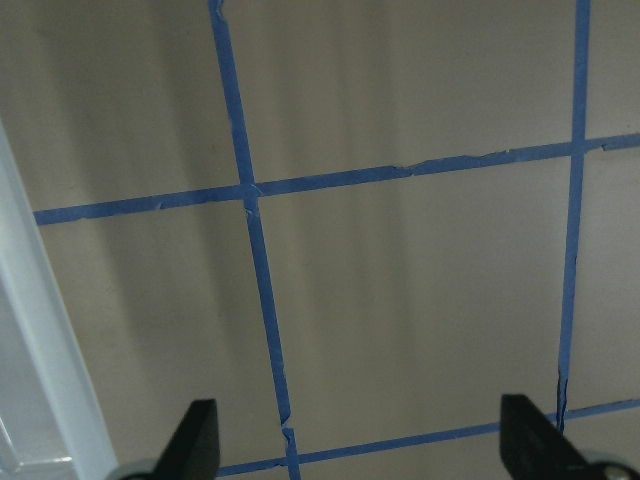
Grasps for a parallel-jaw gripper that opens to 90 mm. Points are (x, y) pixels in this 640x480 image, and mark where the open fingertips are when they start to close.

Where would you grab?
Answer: [[53, 436], [86, 430]]

